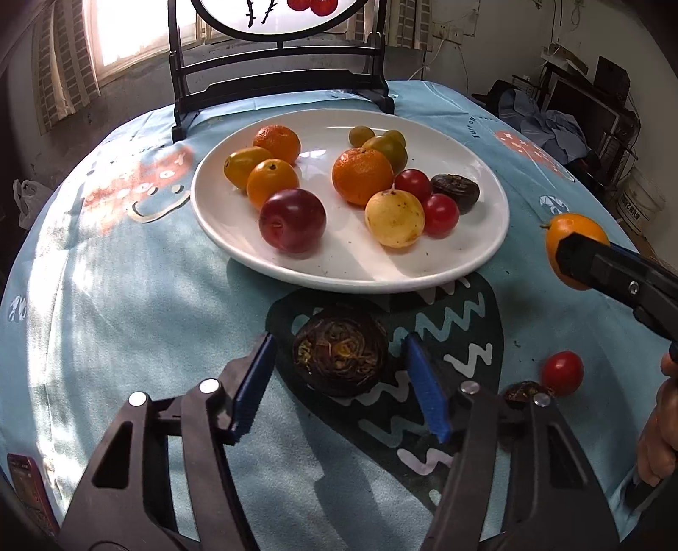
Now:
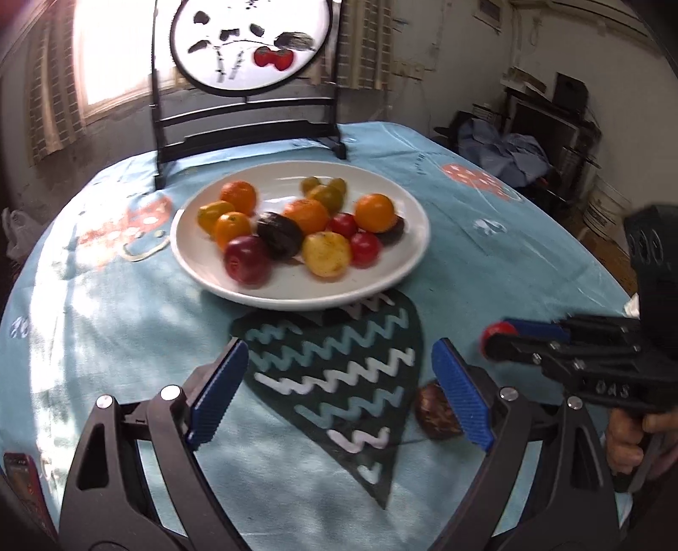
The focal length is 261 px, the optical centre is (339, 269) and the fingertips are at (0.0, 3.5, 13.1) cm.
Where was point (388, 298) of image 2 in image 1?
[466, 279]
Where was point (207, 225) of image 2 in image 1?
[236, 176]
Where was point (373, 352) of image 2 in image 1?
[449, 347]
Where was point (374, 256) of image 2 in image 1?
[452, 225]
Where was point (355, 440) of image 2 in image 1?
[428, 460]
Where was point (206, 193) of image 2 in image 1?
[233, 140]
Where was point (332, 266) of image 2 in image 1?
[406, 234]
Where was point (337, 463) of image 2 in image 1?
[407, 489]
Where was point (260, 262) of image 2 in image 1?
[312, 224]
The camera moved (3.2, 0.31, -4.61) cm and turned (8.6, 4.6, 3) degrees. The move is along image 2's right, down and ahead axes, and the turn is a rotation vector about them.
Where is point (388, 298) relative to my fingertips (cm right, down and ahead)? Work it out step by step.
In image 1: (466, 279)
Lens distortion: too large to triangulate
Estimated depth ~ 21.2 cm
Right of the camera = (x - centre x) * depth / focal length = (388 - 339) * 21.2 / 261 = 4.0 cm
Down from the camera = (y - centre y) * depth / focal length = (298 - 269) * 21.2 / 261 = 2.4 cm
From the fingertips = (right, down, depth) - fingertips = (4.0, 2.4, 21.2) - (0.0, 3.5, 13.1) = (4.0, -1.1, 8.1) cm
Between the fingers? no
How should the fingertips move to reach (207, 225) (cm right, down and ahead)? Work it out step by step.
In image 1: (236, 176)
Lens distortion: too large to triangulate
Estimated depth ~ 22.7 cm
Right of the camera ~ -12.8 cm
Down from the camera ~ -4.2 cm
From the fingertips = (right, down, depth) - fingertips = (-12.8, -4.2, 22.7) - (0.0, 3.5, 13.1) = (-12.8, -7.7, 9.6) cm
Between the fingers? no
